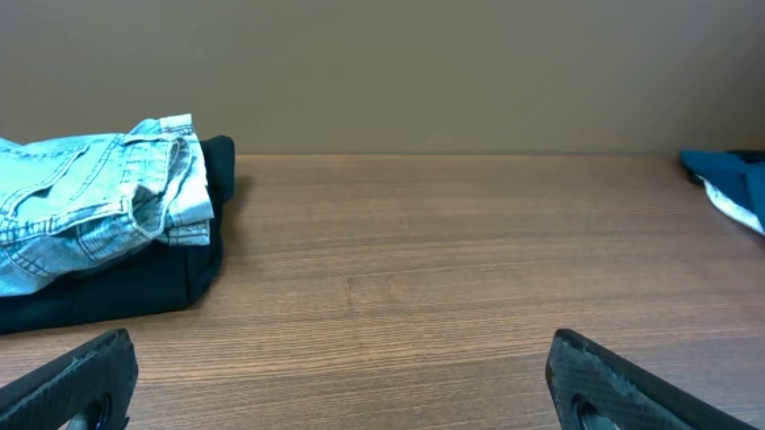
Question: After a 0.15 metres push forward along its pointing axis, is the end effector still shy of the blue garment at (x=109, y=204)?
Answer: Yes.

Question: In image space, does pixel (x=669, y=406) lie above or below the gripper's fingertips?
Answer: Below.

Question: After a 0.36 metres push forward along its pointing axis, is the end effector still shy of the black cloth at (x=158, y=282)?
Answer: No.

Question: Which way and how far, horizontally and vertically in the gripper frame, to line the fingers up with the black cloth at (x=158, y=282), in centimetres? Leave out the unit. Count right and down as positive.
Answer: (-14.3, 12.7)

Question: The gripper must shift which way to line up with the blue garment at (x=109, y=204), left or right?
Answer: left

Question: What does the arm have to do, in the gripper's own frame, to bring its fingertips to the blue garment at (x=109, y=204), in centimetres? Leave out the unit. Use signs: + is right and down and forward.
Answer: (-15.7, 5.6, 18.3)

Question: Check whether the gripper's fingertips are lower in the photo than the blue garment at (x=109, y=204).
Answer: Yes.

